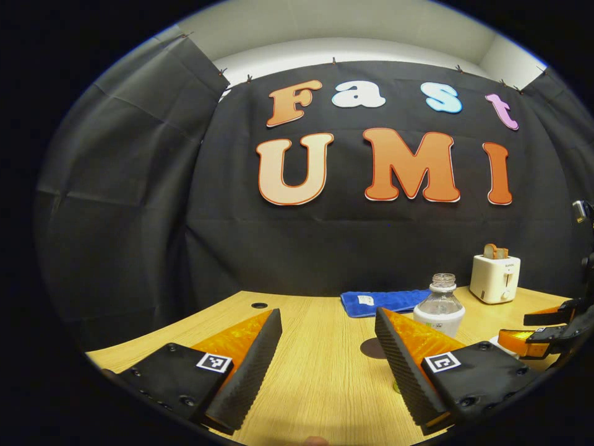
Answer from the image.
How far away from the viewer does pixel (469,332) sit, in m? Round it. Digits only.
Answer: 0.23
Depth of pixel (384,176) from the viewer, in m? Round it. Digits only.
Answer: 0.59
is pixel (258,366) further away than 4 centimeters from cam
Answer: yes
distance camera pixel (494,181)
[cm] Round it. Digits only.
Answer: 44
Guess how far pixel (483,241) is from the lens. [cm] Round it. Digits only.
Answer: 46
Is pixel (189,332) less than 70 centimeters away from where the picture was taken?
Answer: yes
